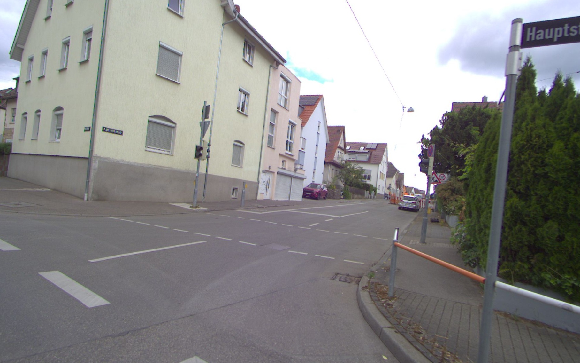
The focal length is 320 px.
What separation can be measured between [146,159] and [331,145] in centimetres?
4022

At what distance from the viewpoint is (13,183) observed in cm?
1533

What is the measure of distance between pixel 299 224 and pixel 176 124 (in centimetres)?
739

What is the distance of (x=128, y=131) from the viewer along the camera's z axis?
1296 cm

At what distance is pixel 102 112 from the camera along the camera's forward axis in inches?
478

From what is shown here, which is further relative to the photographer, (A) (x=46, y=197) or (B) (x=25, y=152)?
(B) (x=25, y=152)

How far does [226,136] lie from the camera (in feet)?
58.2

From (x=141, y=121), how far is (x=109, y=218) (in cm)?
504

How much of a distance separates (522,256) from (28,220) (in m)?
10.7

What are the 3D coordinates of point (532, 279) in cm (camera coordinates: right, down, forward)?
(323, 125, 419)

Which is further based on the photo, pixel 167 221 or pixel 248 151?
pixel 248 151

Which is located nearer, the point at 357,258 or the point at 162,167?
the point at 357,258

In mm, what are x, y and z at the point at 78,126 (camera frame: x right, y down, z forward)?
(-8732, -2193, 13039)

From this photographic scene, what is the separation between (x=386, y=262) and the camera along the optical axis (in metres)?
7.50

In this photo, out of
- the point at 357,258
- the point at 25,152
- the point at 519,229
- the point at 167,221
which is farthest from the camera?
the point at 25,152

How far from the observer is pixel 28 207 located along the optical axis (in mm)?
9694

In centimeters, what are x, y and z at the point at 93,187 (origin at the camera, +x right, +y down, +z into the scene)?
(-752, 24, 1197)

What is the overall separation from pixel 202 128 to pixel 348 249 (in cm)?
902

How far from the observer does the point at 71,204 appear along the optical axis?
10974 millimetres

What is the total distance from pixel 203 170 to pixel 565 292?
47.8ft

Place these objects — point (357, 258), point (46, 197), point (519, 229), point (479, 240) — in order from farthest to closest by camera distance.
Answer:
point (46, 197), point (357, 258), point (479, 240), point (519, 229)

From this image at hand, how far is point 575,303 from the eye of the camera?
3.89 metres

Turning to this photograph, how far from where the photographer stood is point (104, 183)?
40.3 feet
